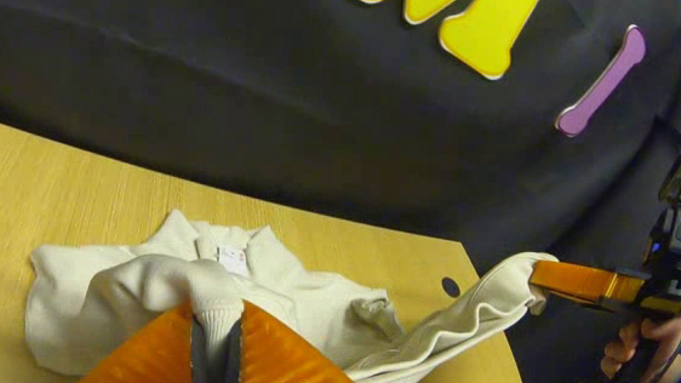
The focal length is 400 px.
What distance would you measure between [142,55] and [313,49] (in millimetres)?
171

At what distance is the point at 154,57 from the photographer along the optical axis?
31.7cm

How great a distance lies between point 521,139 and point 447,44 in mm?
280

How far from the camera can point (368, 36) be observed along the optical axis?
37.4 cm

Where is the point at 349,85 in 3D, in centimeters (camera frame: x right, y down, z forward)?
(1.4, -13.1, 41.7)

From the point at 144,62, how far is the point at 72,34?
0.080m

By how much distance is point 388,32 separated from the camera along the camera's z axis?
1.232 feet

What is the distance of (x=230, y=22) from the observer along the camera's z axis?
0.315 metres

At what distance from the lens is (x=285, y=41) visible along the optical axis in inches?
13.80

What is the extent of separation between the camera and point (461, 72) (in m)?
0.452

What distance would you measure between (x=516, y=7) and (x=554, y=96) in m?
0.211

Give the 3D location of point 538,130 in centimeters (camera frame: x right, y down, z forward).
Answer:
(34.6, -10.0, 59.5)

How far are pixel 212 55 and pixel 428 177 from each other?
1.274ft

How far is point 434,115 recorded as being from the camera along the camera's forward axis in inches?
19.63

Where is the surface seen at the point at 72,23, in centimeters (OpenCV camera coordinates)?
(-23.6, -17.3, 25.7)

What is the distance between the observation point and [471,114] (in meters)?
0.519

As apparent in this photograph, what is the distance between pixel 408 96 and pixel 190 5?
279mm

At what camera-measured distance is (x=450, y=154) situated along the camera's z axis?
57.1 centimetres
